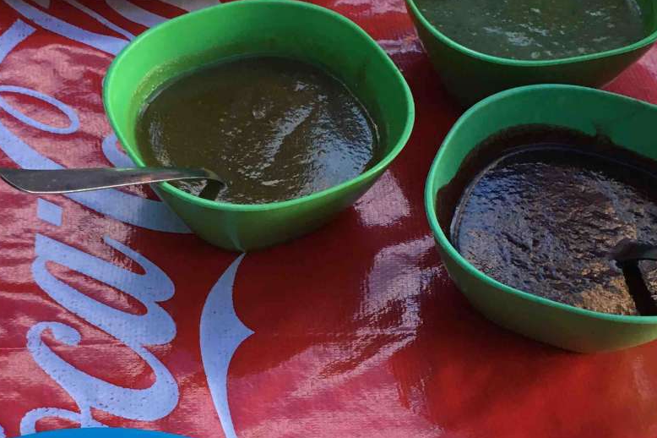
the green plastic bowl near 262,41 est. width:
13.0 centimeters
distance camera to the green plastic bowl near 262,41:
56.6 centimeters
